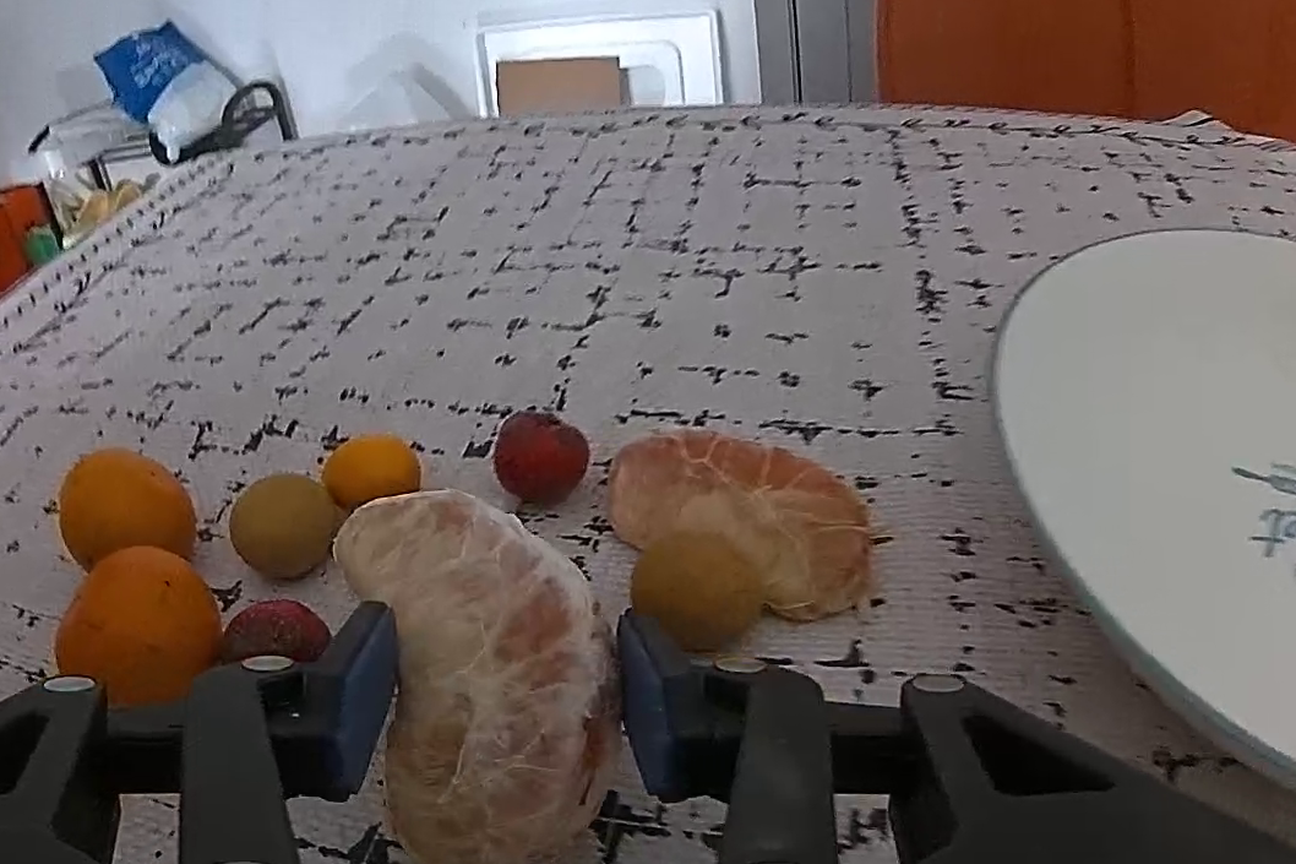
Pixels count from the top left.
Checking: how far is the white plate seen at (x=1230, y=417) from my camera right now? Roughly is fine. about 8 inches
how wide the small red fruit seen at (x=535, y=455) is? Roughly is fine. about 1 inch
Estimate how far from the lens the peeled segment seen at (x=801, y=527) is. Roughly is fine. about 8 inches
